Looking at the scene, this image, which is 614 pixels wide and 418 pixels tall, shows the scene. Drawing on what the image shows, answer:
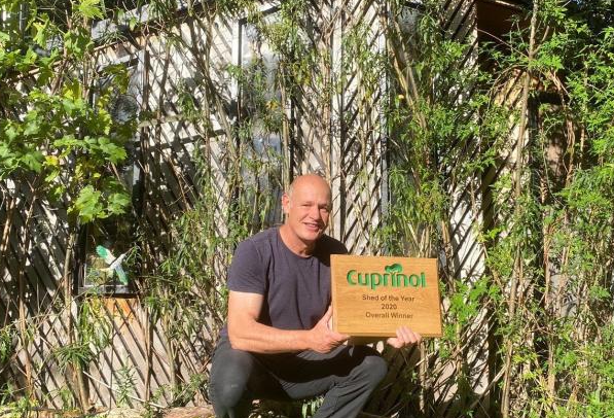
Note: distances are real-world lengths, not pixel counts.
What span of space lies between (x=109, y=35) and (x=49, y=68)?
55cm

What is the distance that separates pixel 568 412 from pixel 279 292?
5.24 feet

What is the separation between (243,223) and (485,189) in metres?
1.51

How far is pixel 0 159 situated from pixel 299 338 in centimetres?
234

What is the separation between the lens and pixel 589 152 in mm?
5021

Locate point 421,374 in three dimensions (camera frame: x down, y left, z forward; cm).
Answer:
(91, -63, 507)

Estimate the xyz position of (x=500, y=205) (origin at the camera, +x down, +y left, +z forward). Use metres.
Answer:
(-0.02, -1.04, 4.90)

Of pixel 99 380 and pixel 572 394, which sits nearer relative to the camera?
pixel 572 394

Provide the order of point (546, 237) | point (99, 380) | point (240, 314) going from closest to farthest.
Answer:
point (240, 314) < point (546, 237) < point (99, 380)

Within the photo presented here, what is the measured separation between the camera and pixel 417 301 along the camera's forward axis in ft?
13.1

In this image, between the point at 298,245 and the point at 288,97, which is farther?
the point at 288,97

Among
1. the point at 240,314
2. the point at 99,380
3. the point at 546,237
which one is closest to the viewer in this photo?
the point at 240,314

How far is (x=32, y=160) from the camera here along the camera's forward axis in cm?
512

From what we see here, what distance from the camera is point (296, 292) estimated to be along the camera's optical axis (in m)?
4.18

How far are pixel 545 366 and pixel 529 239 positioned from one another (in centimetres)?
68

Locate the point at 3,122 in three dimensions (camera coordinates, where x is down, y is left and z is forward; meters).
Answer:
(-0.50, 1.76, 5.30)

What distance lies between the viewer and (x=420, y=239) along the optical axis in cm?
502

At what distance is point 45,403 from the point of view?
18.5ft

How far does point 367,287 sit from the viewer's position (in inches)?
154

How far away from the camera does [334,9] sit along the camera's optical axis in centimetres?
544

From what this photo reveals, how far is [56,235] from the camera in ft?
22.3

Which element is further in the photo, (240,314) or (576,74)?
(576,74)

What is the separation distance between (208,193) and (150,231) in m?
0.86
